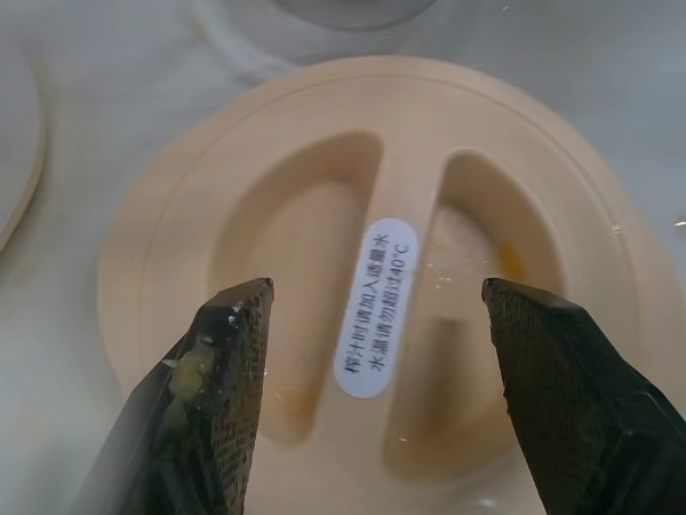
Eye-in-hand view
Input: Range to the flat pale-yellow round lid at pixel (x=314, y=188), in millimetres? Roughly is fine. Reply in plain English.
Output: About 118 millimeters from the camera.
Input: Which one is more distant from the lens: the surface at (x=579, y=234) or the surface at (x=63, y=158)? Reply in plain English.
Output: The farther one is the surface at (x=63, y=158).
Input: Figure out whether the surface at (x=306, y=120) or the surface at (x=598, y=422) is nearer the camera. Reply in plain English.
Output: The surface at (x=598, y=422) is closer to the camera.
